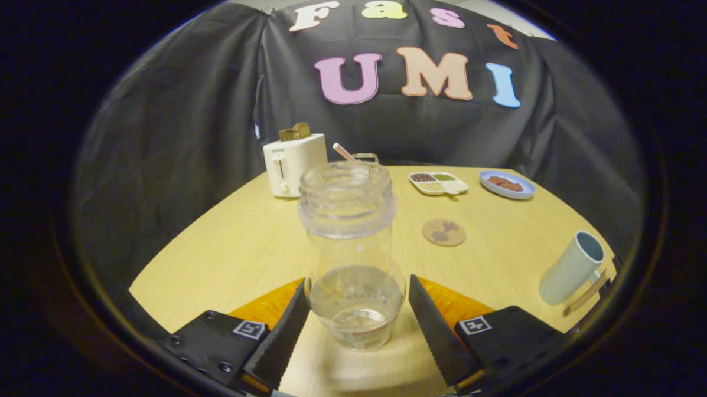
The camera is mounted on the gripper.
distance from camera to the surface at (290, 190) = 47 centimeters
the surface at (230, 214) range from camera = 42 centimeters
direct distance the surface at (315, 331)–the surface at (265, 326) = 14 centimeters
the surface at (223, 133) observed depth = 64 centimeters
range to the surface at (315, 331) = 17 centimeters
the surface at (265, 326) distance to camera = 7 centimeters
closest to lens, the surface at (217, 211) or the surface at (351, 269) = The surface at (351, 269)
